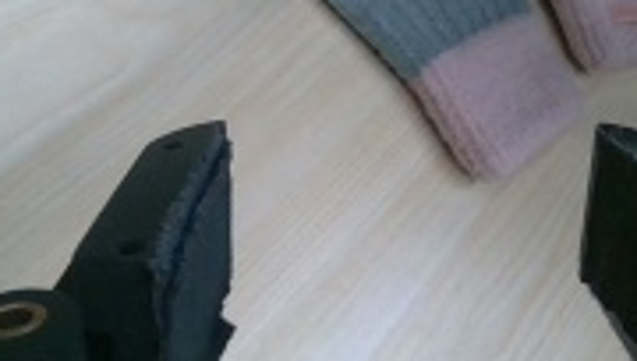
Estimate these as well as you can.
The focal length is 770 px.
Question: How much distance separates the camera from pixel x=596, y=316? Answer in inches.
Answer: 12.3 in

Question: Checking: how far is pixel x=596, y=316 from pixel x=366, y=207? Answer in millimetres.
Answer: 113 mm

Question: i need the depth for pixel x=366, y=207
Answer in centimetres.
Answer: 27.4 cm

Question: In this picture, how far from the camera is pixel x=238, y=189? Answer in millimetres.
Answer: 252 mm

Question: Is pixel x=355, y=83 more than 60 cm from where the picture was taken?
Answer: No

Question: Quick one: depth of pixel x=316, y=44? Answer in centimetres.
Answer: 28.6 cm

